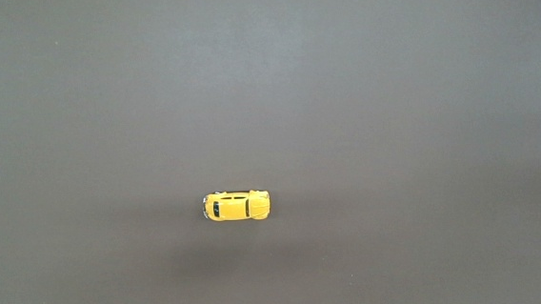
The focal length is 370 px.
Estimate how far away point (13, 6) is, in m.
0.556
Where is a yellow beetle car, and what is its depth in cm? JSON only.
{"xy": [222, 206], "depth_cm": 59.1}
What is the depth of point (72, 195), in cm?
61.9
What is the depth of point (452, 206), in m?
0.623
